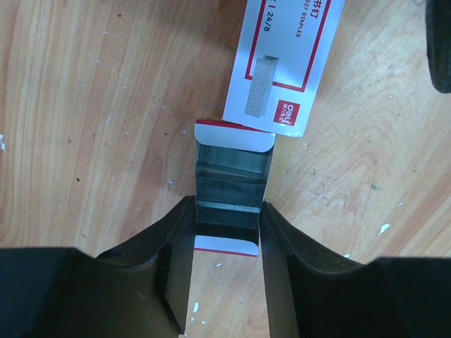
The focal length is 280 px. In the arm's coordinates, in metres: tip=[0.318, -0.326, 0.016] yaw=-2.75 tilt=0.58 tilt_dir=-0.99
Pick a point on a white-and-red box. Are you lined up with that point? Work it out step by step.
White-and-red box: at (290, 31)
Spot straight below the gripper: (228, 205)
Offset right in the image ~ 0.025 m
Offset up in the image ~ 0.084 m
Image right, in the arm's axes = (cos(yaw), sin(yaw)) = (cos(-2.75), sin(-2.75)) = (-0.924, -0.382)
Image up, in the arm's axes = (-sin(yaw), cos(yaw)) = (0.382, -0.924)
Move = offset right * image right + offset up * image up = 0.025 * (-0.924, -0.382) + 0.084 * (0.382, -0.924) = (0.009, -0.087) m
New position = tip + move = (0.318, -0.326) + (0.009, -0.087) = (0.327, -0.413) m
Distance to move = sqrt(0.009**2 + (-0.087)**2) = 0.087 m
Lined up (within 0.02 m)? 0.087 >= 0.02, so no
